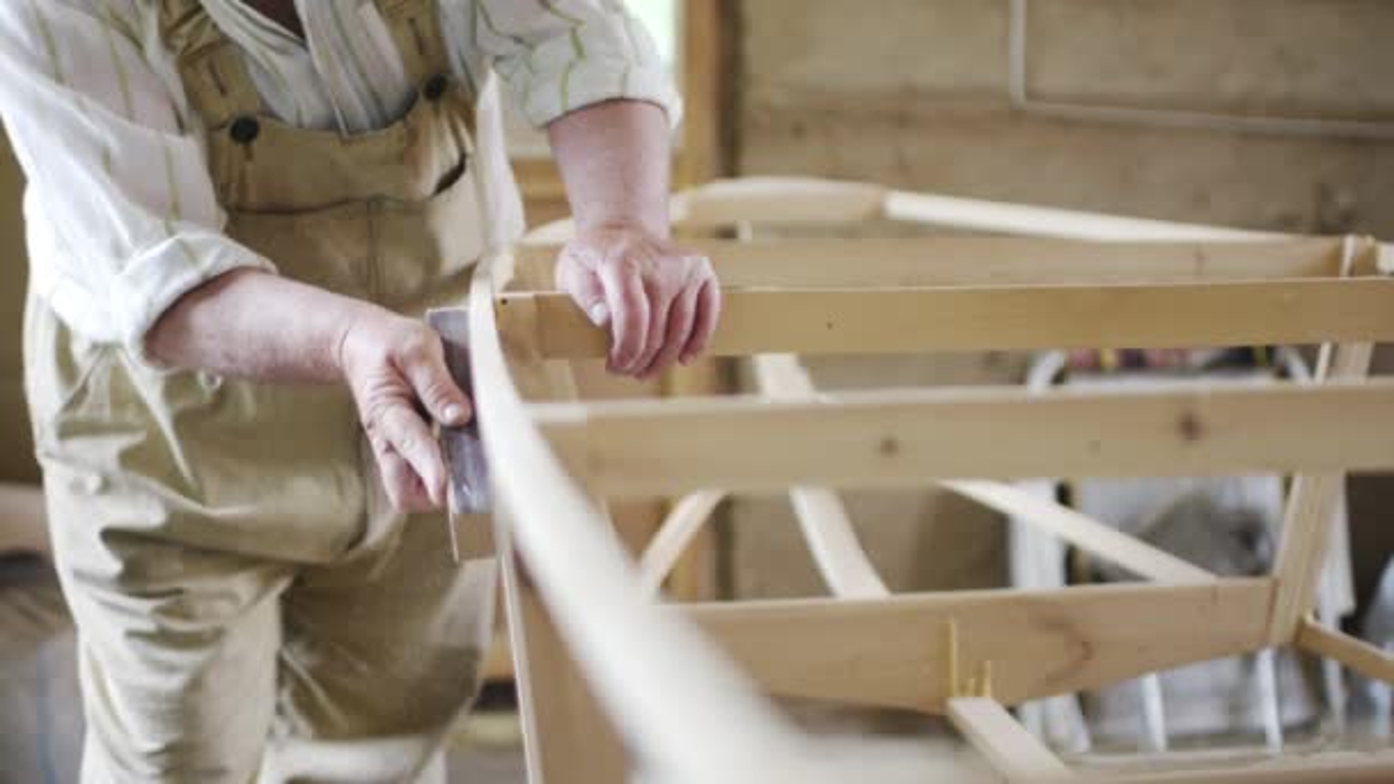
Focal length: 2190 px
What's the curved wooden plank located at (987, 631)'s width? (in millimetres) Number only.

92

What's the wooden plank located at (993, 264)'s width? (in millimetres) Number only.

44

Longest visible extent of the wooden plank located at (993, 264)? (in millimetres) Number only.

771

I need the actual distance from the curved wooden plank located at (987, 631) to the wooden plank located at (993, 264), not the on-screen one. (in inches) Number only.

13.4

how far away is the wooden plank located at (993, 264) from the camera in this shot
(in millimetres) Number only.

1998

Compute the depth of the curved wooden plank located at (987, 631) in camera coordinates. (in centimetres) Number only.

189.2

